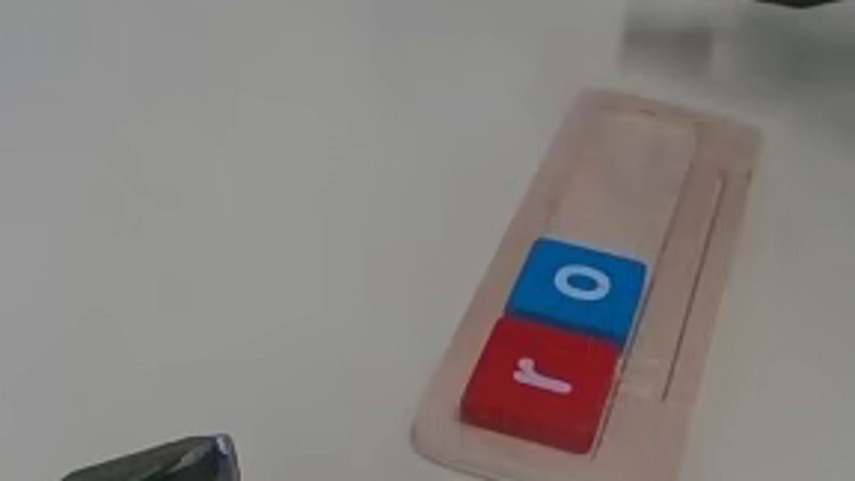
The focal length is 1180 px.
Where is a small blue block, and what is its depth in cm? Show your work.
Location: (574, 286)
Edge pixels: (519, 273), (640, 305)
Span in the image = √((640 - 519)² + (305 - 273)²) = 125 px
Actual span ≈ 3.1 cm
Distance from the camera = focal length × actual span / span in the image = 1180 × 3.1 / 125 = 29.3 cm
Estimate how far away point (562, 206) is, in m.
0.320
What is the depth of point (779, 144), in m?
0.358
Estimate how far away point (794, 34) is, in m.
0.412
